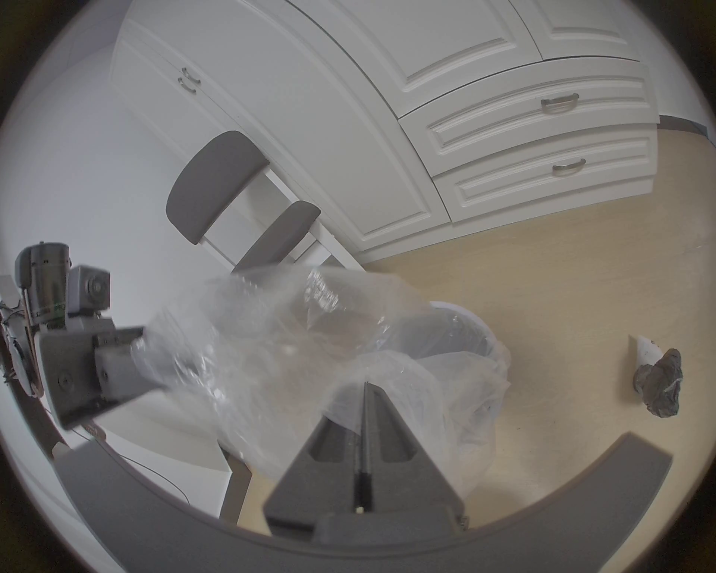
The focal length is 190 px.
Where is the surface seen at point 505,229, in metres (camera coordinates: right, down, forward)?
(0.487, -0.189, 0.532)

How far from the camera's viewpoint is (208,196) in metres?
0.489

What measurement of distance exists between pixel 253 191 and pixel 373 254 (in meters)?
0.585

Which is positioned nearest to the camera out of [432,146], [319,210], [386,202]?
[319,210]

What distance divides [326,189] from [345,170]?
107mm

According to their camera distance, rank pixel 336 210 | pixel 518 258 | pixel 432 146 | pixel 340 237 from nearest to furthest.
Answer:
pixel 432 146, pixel 518 258, pixel 336 210, pixel 340 237

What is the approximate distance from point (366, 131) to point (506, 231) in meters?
0.529

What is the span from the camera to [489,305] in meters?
0.447

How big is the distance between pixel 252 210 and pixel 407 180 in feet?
2.251

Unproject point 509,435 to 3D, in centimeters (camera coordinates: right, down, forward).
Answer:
(29.6, 28.9, 25.5)

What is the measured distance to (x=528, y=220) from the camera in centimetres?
48.5

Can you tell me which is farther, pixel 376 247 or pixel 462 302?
pixel 376 247

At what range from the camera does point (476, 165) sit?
1.374 feet

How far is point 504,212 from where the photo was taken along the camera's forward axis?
1.653ft

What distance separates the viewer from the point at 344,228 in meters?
0.759

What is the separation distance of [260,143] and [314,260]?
0.515 m

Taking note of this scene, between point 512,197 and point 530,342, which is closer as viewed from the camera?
point 530,342

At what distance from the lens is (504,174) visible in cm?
40.5

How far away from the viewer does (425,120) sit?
0.362 metres

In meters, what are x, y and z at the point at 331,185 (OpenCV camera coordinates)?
(-0.088, -0.344, 0.606)

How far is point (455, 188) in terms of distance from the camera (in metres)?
0.496

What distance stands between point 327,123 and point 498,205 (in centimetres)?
55.3

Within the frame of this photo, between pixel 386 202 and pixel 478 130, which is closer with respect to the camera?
pixel 478 130
